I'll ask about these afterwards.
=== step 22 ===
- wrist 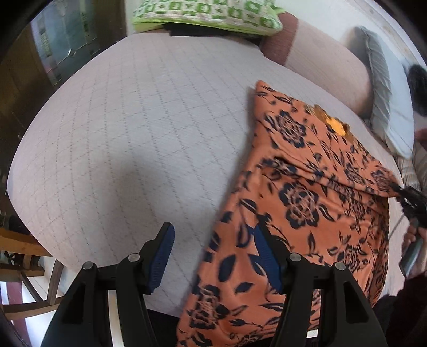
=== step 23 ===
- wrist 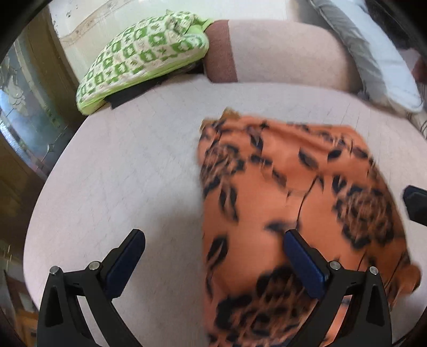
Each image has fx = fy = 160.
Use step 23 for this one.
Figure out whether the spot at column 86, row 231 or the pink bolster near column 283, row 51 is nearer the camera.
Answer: spot at column 86, row 231
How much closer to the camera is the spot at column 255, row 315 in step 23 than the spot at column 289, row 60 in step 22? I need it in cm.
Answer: 30.9
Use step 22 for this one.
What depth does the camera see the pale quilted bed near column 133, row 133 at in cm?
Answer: 20.0
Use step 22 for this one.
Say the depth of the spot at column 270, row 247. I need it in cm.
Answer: 8.3
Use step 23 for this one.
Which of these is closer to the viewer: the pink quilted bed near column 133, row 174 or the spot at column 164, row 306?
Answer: spot at column 164, row 306
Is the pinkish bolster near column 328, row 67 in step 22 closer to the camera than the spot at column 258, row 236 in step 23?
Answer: No
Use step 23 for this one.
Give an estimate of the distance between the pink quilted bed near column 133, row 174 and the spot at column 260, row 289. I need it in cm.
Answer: 23.2
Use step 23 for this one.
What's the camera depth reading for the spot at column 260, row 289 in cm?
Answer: 9.8
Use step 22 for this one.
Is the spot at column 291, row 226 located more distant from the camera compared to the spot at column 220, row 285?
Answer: Yes
